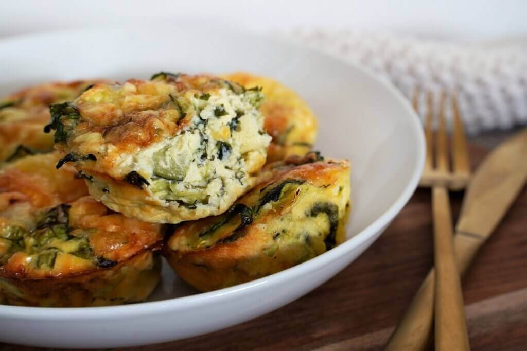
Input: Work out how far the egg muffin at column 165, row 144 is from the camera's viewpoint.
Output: Approximately 28.9 centimeters.
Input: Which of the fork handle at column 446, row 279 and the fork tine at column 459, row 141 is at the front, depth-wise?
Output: The fork handle.
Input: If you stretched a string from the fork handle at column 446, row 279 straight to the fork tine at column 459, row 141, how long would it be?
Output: Approximately 12.6 centimeters.
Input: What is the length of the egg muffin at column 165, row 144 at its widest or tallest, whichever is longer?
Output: Approximately 7.1 centimeters.
